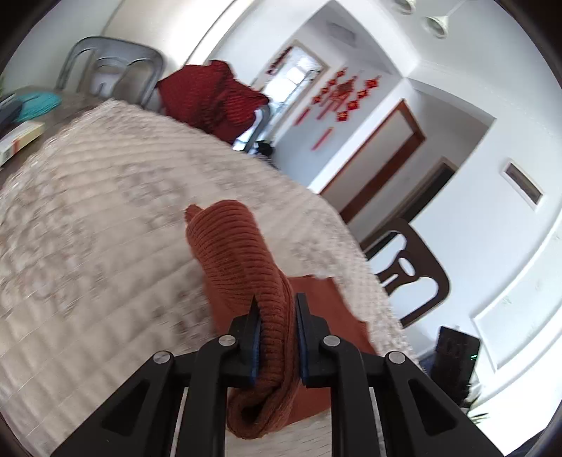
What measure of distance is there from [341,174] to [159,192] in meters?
2.65

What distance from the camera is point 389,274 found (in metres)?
0.73

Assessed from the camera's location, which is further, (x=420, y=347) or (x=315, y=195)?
(x=420, y=347)

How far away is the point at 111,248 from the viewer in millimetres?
176

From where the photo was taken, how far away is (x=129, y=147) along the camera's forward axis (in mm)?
296

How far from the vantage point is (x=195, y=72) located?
1.862ft

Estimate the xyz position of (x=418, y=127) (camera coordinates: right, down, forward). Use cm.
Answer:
(190.8, -153.4, 214.9)

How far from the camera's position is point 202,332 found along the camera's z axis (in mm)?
187

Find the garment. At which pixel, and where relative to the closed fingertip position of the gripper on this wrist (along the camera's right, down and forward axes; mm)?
(242, 260), offset (-17, -25, -19)

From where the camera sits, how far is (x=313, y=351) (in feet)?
0.24

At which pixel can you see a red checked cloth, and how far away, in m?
(211, 95), 0.632 m

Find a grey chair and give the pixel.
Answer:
(112, 70)

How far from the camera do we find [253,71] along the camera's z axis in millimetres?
1426

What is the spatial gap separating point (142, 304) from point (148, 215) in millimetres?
123

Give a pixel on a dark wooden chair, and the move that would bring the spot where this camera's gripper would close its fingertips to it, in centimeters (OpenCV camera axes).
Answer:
[415, 271], offset (50.6, 7.2, 54.3)

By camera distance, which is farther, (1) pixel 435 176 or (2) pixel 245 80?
(1) pixel 435 176

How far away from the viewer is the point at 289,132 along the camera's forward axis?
3.17m

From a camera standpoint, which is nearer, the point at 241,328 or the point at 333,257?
the point at 241,328

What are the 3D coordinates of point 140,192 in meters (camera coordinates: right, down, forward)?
(-0.190, -0.069, 0.252)

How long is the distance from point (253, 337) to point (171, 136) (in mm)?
494

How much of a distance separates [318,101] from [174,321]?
348.1cm
